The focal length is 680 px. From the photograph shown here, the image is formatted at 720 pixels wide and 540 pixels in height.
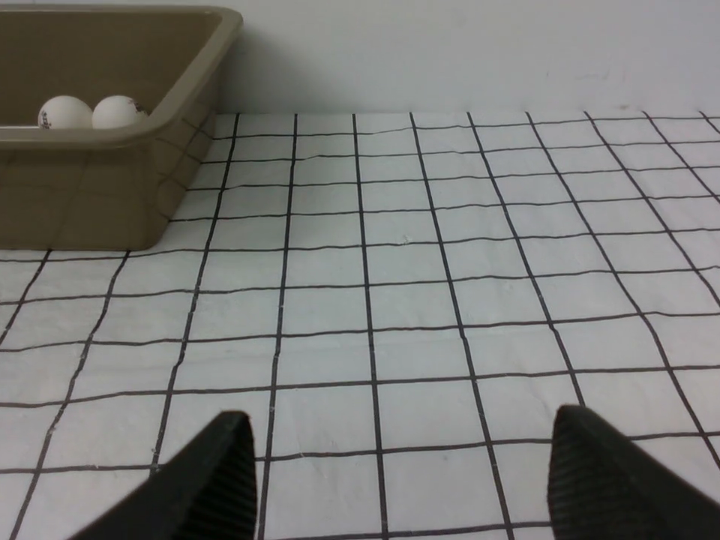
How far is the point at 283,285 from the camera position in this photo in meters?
0.39

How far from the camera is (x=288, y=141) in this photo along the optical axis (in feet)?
1.79

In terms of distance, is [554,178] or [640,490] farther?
[554,178]

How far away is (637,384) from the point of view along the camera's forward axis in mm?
325

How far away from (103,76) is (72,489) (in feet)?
1.20

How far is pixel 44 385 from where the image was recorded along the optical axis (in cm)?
33.3

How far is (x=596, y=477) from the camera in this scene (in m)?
0.10

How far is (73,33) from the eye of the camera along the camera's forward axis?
1.738 ft

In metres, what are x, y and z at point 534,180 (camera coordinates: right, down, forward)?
(0.125, -0.064, 0.485)

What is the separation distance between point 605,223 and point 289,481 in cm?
27.0

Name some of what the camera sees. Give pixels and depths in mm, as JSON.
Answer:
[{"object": "box", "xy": [37, 187], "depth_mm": 386}]

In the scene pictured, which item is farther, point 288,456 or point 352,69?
point 352,69

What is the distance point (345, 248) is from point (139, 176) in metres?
0.13

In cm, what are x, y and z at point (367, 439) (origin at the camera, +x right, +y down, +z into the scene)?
(0.3, 7.5, 30.0)

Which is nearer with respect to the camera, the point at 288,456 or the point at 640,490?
the point at 640,490

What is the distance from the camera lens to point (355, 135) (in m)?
0.55

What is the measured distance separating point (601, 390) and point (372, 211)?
198mm

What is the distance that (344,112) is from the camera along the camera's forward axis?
1.925ft
